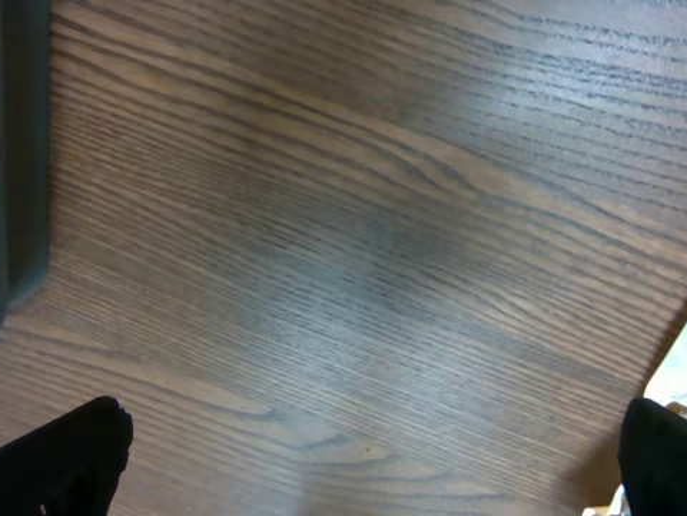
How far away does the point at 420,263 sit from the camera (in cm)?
20.1

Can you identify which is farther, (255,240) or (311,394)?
(311,394)

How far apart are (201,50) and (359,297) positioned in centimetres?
12.2

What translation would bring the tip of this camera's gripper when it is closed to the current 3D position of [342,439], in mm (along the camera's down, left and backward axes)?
(61, 4, -148)

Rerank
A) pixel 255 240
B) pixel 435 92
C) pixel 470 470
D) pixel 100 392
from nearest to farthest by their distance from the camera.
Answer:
pixel 435 92, pixel 255 240, pixel 470 470, pixel 100 392

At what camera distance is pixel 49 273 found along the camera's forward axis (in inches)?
9.47

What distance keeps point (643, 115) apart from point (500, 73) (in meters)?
0.055

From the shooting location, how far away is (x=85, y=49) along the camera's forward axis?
197mm

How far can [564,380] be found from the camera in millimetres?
207

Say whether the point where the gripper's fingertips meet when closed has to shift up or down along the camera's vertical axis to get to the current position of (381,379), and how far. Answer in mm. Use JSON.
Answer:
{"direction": "down", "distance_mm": 25}

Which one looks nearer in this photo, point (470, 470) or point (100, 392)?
point (470, 470)

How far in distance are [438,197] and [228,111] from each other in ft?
0.308

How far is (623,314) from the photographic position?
192mm

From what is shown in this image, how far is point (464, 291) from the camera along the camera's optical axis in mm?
202

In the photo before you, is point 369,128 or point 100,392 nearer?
point 369,128

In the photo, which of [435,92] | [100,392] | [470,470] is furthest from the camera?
[100,392]

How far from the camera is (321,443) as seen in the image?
246 mm

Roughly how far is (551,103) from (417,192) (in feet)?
0.199

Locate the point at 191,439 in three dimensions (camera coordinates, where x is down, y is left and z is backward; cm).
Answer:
(10.1, 8.5, -26.3)

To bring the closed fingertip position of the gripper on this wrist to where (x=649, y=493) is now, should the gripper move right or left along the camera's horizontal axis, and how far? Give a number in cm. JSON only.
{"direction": "right", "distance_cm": 5.0}

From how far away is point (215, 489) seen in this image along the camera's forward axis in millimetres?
273

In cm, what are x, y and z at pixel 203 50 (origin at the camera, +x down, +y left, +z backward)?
(-8.2, 5.5, -18.8)

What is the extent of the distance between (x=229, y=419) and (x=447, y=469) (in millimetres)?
118

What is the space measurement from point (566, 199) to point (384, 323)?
0.309 ft

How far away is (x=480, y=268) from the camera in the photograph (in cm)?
19.7

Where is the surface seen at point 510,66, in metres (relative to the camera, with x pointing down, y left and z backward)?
(-0.071, -0.062, -0.169)

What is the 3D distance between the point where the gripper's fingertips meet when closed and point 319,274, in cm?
12.1
